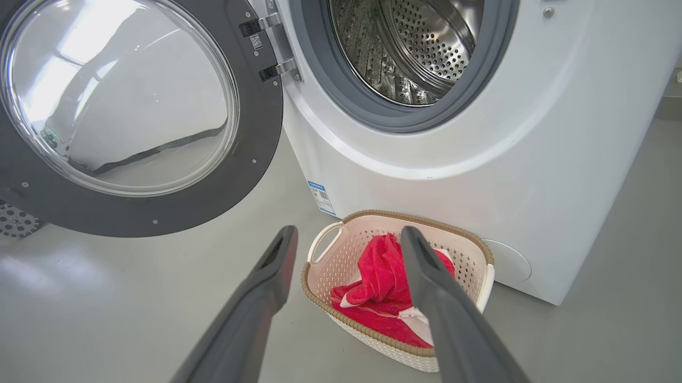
Which one is more in the foreground, point (530,131) or point (397,214)?
(A) point (530,131)
(B) point (397,214)
Answer: A
Of point (66,32) and point (180,299), which sits deeper in the scene?
(A) point (180,299)
(B) point (66,32)
Answer: A
Give the depth of the basket at pixel (384,213) relative to the camera.
(A) 21.6 inches
(B) 43.1 inches
(C) 86.0 inches
(D) 10.8 inches
Answer: A
Range to point (552,359)?
(A) 32.4 inches
(B) 15.5 inches
(C) 142.2 inches
(D) 67.9 inches
Answer: B
